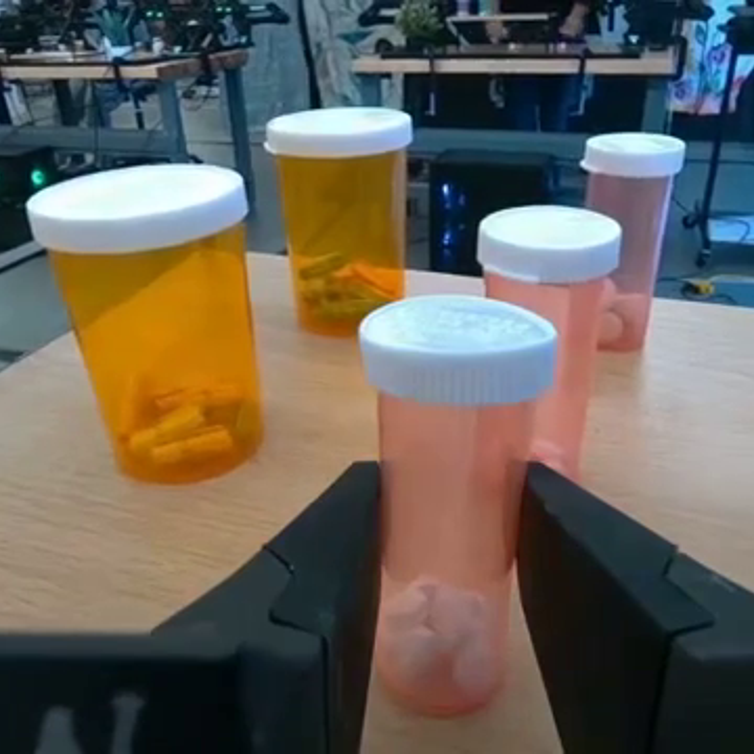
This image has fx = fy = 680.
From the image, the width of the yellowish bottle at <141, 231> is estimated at 4 cm.
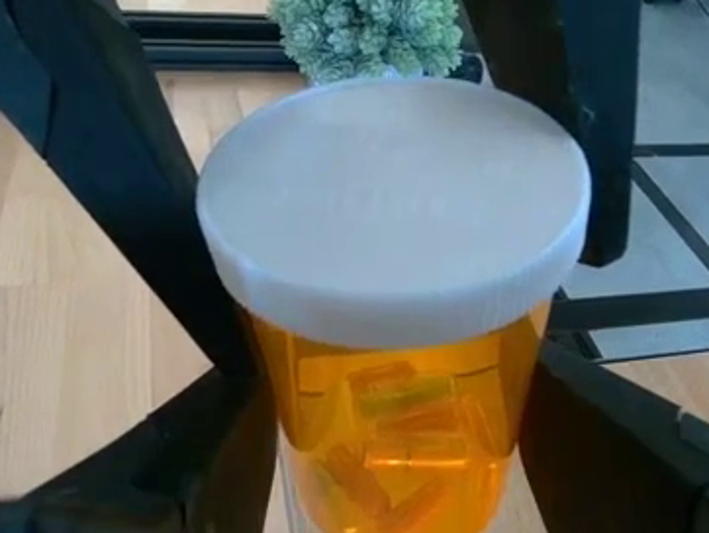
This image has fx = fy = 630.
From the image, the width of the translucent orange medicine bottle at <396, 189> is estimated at 4 cm.
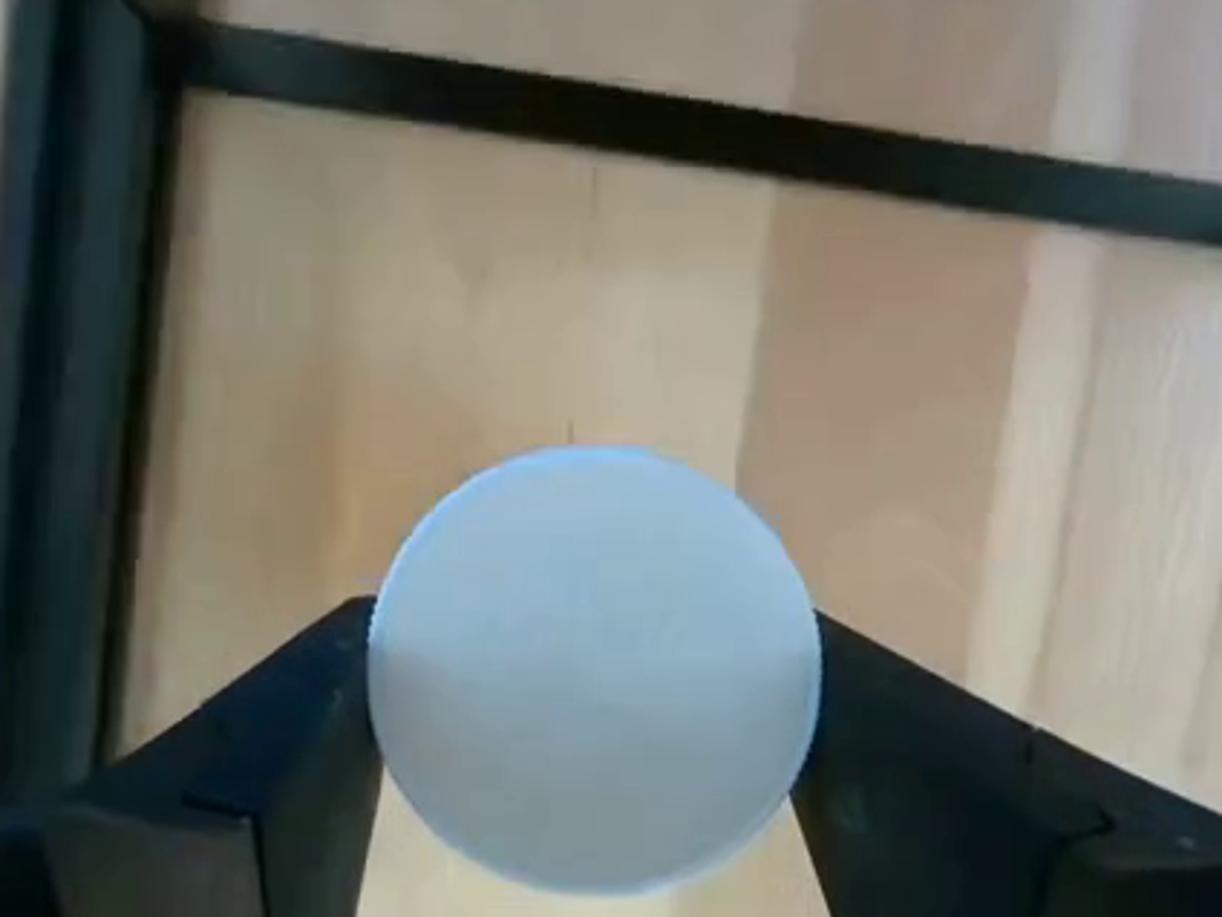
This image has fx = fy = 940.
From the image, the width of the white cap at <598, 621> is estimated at 4 cm.
